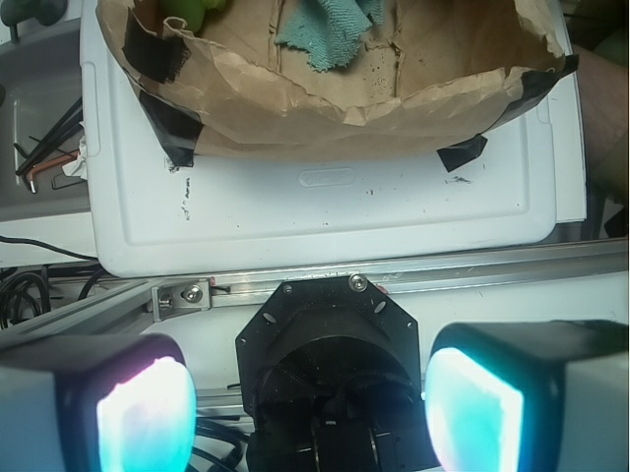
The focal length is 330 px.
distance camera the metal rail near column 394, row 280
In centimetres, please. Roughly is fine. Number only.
29
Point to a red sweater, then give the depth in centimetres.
red sweater not found
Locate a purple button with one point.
no purple button visible
